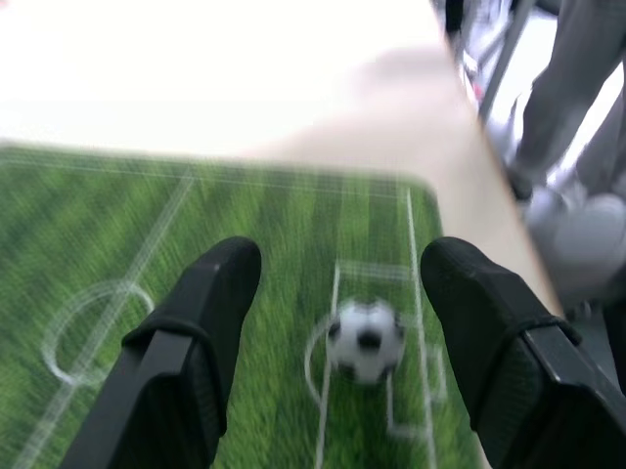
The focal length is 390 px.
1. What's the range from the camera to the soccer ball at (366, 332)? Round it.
11 cm
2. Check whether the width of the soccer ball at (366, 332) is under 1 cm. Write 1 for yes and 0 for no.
0
